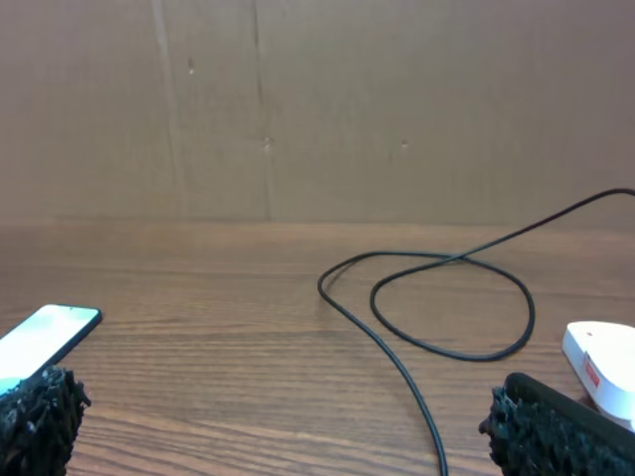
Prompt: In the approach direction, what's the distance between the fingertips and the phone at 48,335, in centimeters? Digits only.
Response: 26.2

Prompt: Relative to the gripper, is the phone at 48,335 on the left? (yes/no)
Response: yes

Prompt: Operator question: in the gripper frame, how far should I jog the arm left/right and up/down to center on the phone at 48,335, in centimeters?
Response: left 23.8; down 18.8

